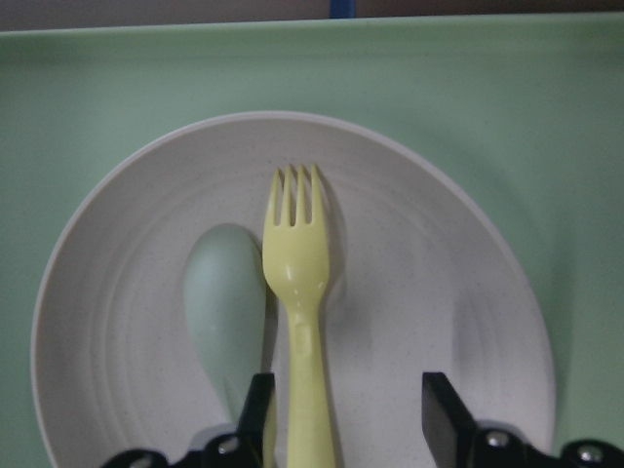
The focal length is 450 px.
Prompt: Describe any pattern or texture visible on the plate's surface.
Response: The plate has faint curved rings and a lightly speckled look.

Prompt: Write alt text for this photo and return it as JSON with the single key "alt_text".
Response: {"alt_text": "A robot gripper above a round plate holding a yellow fork and a pale green-grey spoon"}

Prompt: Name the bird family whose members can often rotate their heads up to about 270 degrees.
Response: Owls can often turn their heads about 270 degrees.

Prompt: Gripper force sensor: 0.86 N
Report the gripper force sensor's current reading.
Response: The gripper force sensor reads 0.86 N.

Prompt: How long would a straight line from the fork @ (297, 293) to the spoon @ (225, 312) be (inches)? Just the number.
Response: 1.2

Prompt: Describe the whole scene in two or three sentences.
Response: A yellow fork and a pale green-grey spoon lie side by side on a round off-white plate, which rests on a light green surface with a raised edge. Two dark gripper fingers reach in from the bottom of the view.

